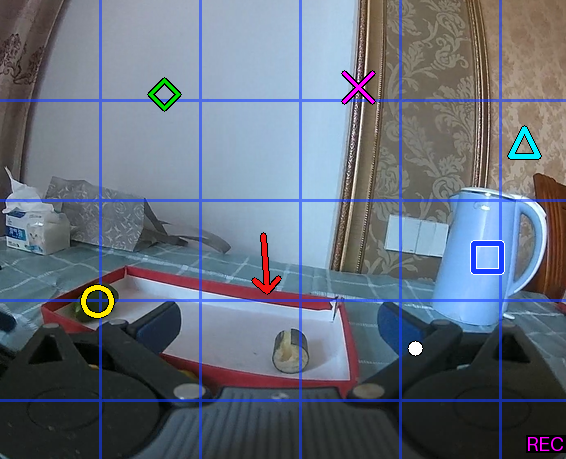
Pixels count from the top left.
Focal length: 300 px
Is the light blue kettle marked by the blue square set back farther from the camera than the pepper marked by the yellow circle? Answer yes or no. yes
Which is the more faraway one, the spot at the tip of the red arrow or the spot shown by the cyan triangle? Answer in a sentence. Looking at the spot at the tip of the red arrow and the spot shown by the cyan triangle, the one further back is the spot shown by the cyan triangle.
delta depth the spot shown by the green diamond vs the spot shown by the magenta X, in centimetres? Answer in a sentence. Relative to the camera, the spot shown by the green diamond is deeper than the spot shown by the magenta X by 14.5 centimetres.
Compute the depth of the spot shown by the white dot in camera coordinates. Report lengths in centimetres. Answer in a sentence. The picture puts the spot shown by the white dot at a depth of 7.3 centimetres.
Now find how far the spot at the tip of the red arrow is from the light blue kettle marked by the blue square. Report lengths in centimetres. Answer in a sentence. The spot at the tip of the red arrow lies at a distance from the light blue kettle marked by the blue square of about 37.6 centimetres.
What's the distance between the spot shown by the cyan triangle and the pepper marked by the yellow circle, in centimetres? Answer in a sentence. The 3D distance between the spot shown by the cyan triangle and the pepper marked by the yellow circle comes to 114.7 centimetres.
